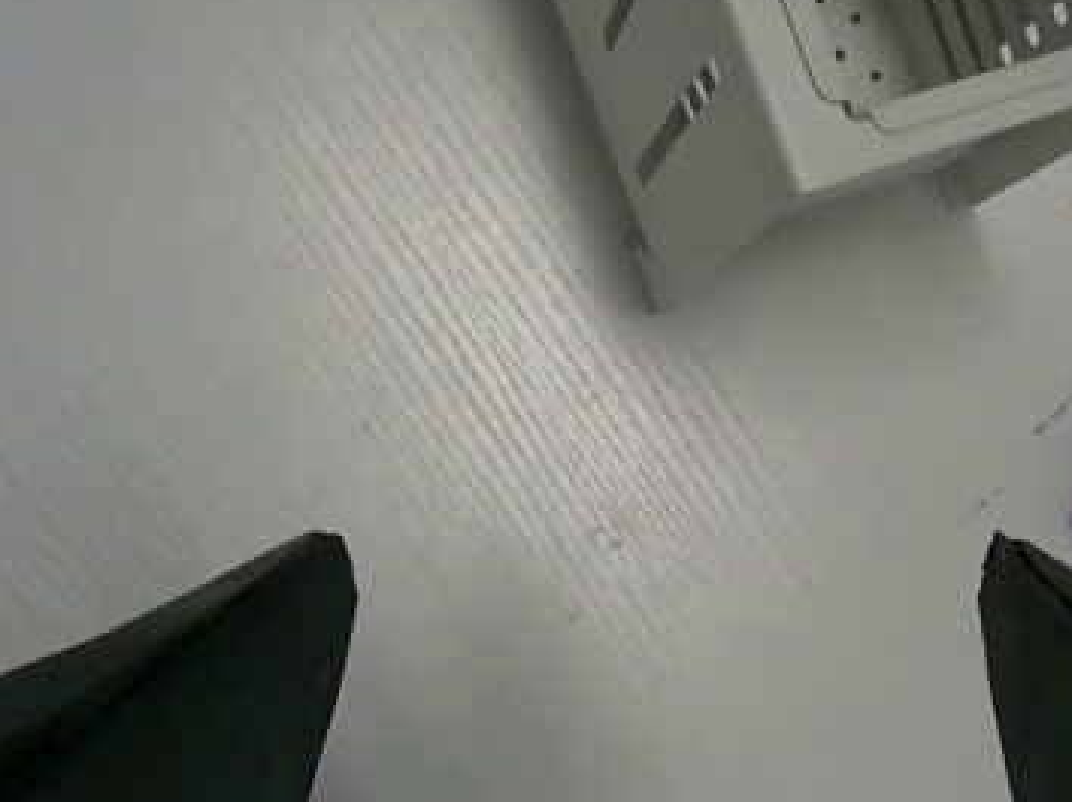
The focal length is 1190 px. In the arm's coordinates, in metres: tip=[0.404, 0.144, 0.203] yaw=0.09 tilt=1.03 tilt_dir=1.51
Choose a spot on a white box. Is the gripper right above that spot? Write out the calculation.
White box: at (625, 22)
Where the gripper would land: (523, 574)
Gap right in the picture: about 0.011 m
Gap up in the picture: about 0.125 m
Picture right, in the arm's axes = (cos(yaw), sin(yaw)) = (cos(0.09), sin(0.09)) = (0.996, 0.090)
Picture up, in the arm's axes = (-sin(yaw), cos(yaw)) = (-0.090, 0.996)
Move = gap right * picture right + gap up * picture up = 0.011 * (0.996, 0.090) + 0.125 * (-0.090, 0.996) = (0.000, 0.125) m
New position = tip + move = (0.404, 0.144) + (0.000, 0.125) = (0.404, 0.269) m
Length of the move = sqrt(0.000^2 + 0.125^2) = 0.125 m
Lined up (within 0.02 m)? 0.125 >= 0.02, so no
